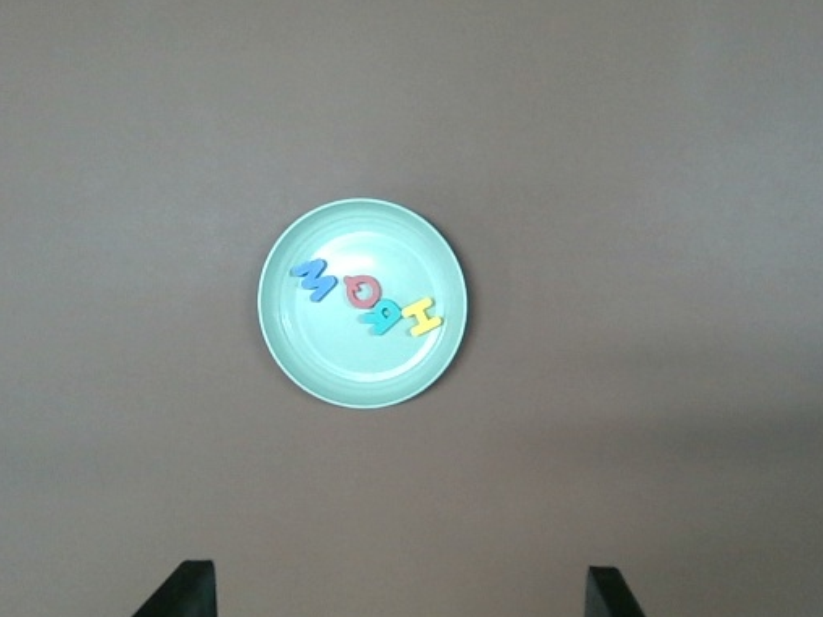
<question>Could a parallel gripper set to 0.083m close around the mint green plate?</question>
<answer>no</answer>
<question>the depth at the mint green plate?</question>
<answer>0.622m</answer>
